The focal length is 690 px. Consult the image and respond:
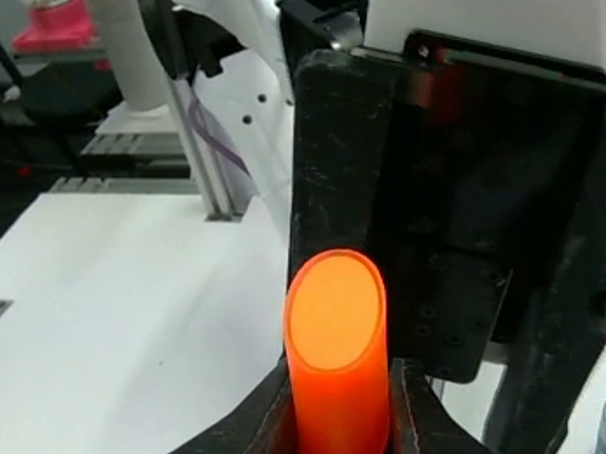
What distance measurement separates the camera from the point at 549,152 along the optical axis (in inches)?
6.26

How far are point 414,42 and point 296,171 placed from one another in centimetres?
4.1

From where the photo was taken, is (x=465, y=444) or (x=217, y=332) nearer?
(x=465, y=444)

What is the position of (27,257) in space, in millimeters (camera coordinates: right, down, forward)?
(-350, 41, 911)

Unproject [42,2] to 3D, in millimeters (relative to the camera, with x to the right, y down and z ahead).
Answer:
(-488, -422, 1387)

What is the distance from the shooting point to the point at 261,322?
73.1 cm

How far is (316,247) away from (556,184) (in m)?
0.06

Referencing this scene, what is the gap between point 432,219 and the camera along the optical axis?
6.93 inches

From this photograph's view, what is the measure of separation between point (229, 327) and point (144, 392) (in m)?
0.11

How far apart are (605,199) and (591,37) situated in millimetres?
37

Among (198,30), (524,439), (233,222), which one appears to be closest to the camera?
(524,439)

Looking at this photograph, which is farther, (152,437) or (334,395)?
(152,437)

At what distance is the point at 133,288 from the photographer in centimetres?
81.9

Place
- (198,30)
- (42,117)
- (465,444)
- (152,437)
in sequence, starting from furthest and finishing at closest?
(42,117)
(152,437)
(198,30)
(465,444)

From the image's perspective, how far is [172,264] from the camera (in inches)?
32.97

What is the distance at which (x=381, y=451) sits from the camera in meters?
0.12

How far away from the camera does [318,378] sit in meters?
0.10

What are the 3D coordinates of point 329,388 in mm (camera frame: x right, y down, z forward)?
(4, 25, 103)

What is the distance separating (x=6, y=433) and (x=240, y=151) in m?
0.39

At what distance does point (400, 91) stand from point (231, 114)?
14.25 inches

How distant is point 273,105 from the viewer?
0.51 m

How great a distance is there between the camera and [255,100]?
1.663 ft

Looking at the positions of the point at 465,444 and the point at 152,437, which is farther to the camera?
the point at 152,437
